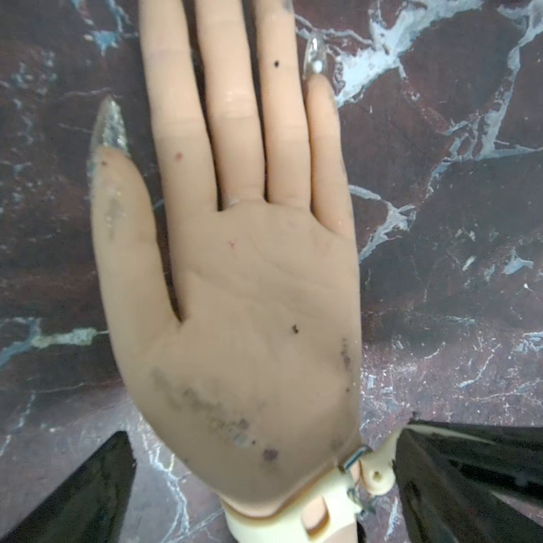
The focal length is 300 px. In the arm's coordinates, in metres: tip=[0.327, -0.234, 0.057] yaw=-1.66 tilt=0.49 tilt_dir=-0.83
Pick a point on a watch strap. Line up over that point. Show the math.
Watch strap: at (292, 516)
Where the gripper would land: (262, 442)
Error right in the image ≈ 0.009 m
Error up in the image ≈ -0.023 m
Image right, in the arm's axes = (cos(yaw), sin(yaw)) = (cos(-1.66), sin(-1.66)) = (-0.089, -0.996)
Image up, in the arm's axes = (-sin(yaw), cos(yaw)) = (0.996, -0.089)
Move = error right × image right + error up × image up = 0.009 × (-0.089, -0.996) + (-0.023) × (0.996, -0.089) = (-0.024, -0.007) m
Target = tip + move = (0.327, -0.234) + (-0.024, -0.007) = (0.303, -0.241) m
Length of the move = √((-0.024)² + (-0.007)²) = 0.025 m
Lined up before the move (within 0.02 m)? 0.025 ≥ 0.02, so no
